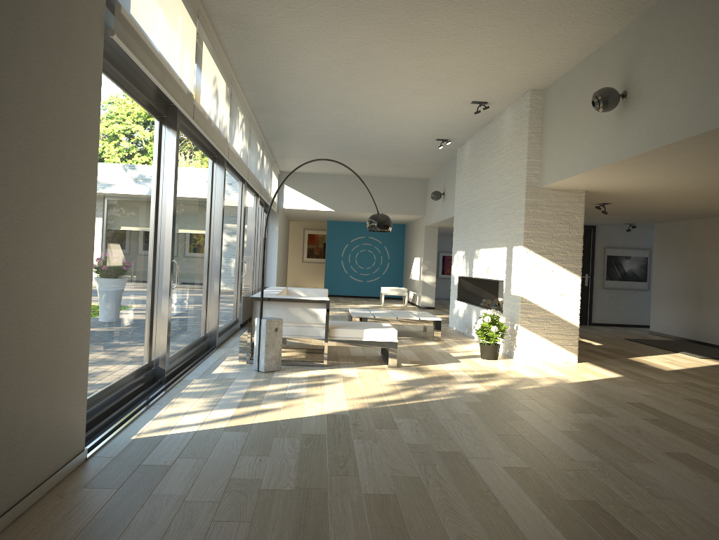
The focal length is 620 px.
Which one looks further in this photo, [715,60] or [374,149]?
[374,149]

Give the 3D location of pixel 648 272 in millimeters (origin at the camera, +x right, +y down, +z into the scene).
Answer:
(5679, 206, 12237)

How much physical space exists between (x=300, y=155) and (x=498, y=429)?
29.6 ft

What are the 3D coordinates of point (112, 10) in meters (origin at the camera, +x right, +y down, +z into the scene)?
(-1.24, -1.26, 3.12)

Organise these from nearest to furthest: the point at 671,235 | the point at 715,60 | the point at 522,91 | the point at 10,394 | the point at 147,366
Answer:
the point at 10,394, the point at 715,60, the point at 147,366, the point at 522,91, the point at 671,235

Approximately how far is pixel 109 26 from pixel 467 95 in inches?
193

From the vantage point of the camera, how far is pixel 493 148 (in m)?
8.37

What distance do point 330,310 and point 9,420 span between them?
1075 centimetres

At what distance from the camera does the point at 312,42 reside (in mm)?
5819

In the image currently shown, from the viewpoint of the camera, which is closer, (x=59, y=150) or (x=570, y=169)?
(x=59, y=150)

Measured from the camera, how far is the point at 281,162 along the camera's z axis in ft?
43.2

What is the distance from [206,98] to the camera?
217 inches

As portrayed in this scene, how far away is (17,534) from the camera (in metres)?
2.20

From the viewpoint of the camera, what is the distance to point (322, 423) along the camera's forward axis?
12.8 ft

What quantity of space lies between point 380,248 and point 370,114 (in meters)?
9.73

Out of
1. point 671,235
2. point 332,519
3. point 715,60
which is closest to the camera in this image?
point 332,519

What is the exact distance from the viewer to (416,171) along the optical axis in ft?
44.2

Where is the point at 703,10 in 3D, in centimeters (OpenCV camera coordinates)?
(224, -164, 406)

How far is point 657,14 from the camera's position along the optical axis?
15.2 feet

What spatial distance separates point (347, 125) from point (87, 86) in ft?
21.8

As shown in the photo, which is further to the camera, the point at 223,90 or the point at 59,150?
the point at 223,90

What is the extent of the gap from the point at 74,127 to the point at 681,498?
3.21 m

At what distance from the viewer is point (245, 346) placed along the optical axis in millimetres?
6040
